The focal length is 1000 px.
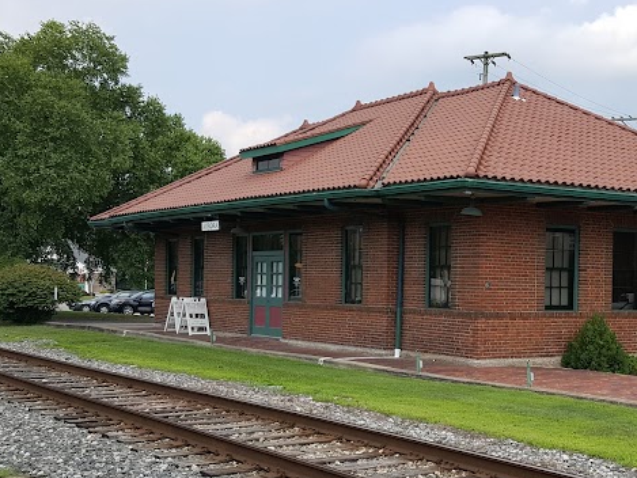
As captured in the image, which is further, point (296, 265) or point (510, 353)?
point (296, 265)

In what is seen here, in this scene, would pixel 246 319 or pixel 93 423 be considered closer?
pixel 93 423

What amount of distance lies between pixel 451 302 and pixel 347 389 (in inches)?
188

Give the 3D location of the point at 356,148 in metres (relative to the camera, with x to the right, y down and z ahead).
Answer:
(0.91, -2.11, 23.63)

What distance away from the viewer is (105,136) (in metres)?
38.5

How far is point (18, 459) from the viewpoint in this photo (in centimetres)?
1003

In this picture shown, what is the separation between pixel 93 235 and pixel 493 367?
87.5ft

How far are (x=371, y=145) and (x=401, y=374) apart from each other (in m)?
7.51

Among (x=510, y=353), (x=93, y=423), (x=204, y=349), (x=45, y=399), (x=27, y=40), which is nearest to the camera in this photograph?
(x=93, y=423)

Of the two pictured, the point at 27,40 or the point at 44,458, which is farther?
the point at 27,40

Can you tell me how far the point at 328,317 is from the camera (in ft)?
73.5

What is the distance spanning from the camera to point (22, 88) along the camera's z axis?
37920 millimetres

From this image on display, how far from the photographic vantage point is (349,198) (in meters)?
19.9

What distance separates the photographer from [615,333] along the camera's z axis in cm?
1950

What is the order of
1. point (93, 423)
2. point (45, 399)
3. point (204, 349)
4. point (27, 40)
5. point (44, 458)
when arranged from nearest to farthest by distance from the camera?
point (44, 458), point (93, 423), point (45, 399), point (204, 349), point (27, 40)

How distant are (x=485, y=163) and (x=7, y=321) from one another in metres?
21.1

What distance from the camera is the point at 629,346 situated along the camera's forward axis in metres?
19.6

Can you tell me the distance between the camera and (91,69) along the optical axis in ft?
140

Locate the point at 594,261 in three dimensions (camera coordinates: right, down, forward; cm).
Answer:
(545, 44, 1938)

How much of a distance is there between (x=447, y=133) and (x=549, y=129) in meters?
2.18

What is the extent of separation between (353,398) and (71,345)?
39.0ft

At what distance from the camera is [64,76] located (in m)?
40.6

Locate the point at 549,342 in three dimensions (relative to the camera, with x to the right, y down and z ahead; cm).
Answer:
(443, 199, 1886)
